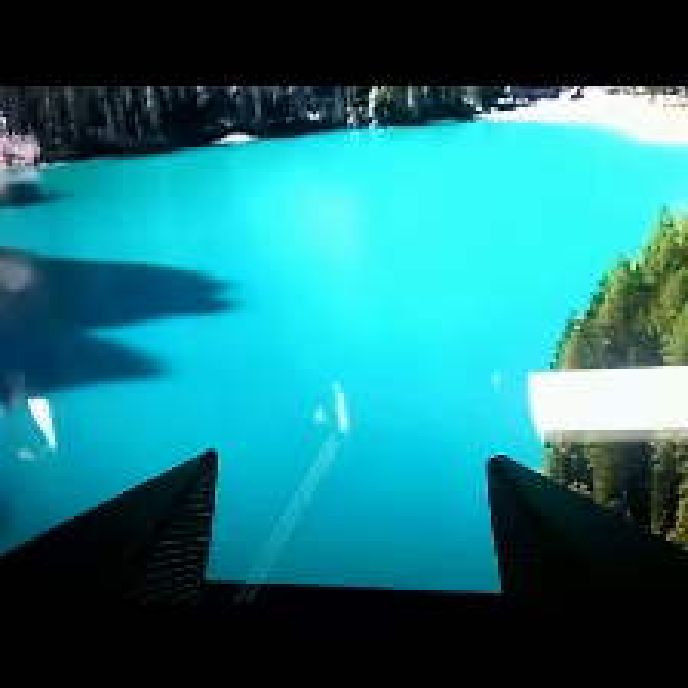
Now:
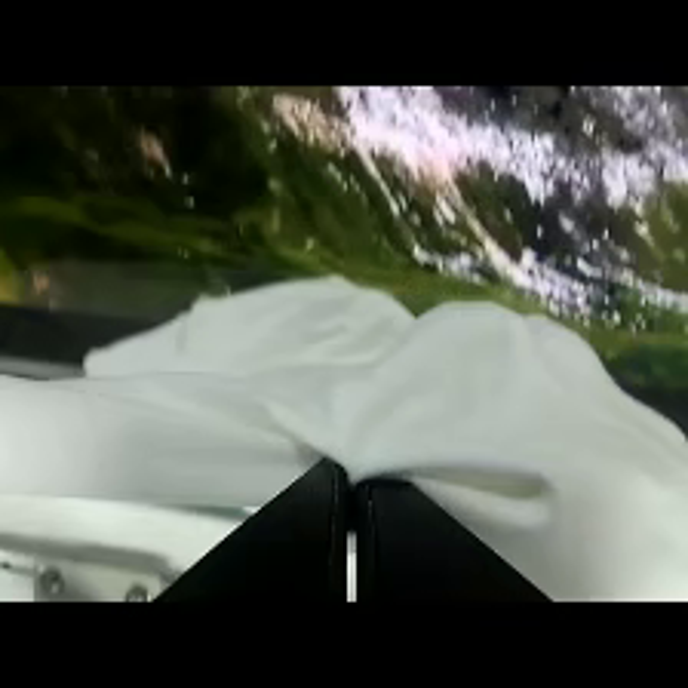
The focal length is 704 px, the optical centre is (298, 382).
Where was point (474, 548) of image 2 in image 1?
on the gripper
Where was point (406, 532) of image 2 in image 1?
on the gripper
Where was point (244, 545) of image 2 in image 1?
on the gripper
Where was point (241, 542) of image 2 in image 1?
on the gripper
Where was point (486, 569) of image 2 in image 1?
on the gripper
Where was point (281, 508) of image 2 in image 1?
on the gripper
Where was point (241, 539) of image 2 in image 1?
on the gripper
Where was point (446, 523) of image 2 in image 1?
on the gripper
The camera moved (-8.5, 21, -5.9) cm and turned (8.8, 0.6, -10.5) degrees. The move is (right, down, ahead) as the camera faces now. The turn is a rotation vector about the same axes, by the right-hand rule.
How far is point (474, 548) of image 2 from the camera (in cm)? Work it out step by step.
Match in image 1: it moves with the camera, so can't triangulate
Depth ≈ 12.0 cm
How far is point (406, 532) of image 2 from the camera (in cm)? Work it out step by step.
Match in image 1: it moves with the camera, so can't triangulate
Depth ≈ 12.8 cm
